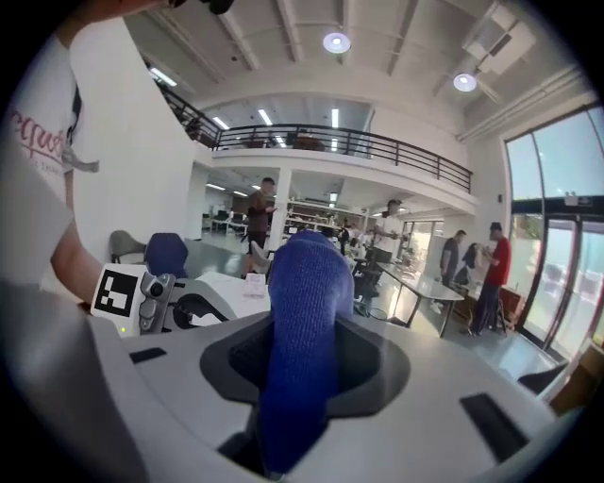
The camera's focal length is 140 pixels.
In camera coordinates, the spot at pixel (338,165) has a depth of 3.0 metres.
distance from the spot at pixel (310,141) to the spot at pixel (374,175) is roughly 2.0 metres
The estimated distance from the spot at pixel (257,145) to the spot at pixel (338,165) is 2.6 metres.
